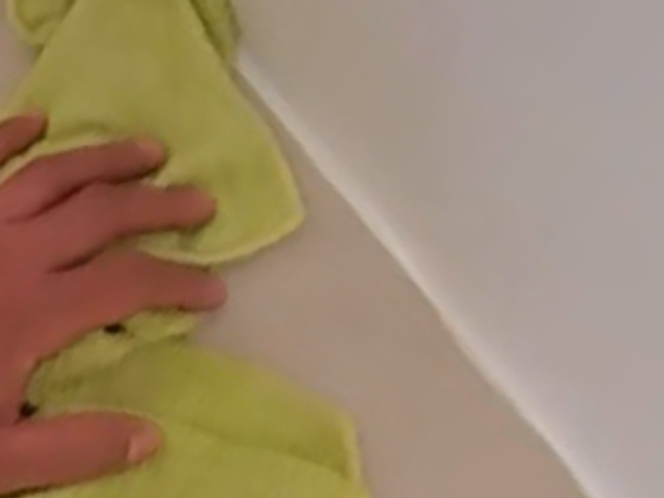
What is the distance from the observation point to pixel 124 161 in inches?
18.84

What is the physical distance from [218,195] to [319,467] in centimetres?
10.0

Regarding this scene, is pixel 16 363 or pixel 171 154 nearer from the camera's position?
pixel 16 363

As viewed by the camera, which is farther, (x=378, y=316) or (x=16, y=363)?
(x=378, y=316)

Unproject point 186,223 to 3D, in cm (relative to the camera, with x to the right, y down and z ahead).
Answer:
(-5.0, -0.9, 48.6)

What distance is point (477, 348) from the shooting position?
1.662ft

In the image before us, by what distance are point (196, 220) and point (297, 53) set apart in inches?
2.70

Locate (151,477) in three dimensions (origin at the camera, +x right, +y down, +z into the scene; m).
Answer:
(-0.058, 0.074, 0.454)

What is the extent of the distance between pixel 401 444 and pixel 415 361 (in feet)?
0.107

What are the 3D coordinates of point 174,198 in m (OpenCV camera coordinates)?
(-0.054, -0.017, 0.480)

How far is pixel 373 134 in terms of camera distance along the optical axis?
0.496 metres

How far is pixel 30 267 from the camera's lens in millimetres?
441

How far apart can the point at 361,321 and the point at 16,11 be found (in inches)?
6.58

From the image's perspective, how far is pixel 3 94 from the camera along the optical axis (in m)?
0.495

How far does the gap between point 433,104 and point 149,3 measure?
10.8 centimetres

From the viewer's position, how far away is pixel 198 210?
1.598ft

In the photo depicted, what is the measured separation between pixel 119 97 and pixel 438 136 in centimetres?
11.0

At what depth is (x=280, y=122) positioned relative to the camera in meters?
0.509

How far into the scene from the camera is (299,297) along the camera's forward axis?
511 mm

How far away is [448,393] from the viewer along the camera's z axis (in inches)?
19.37
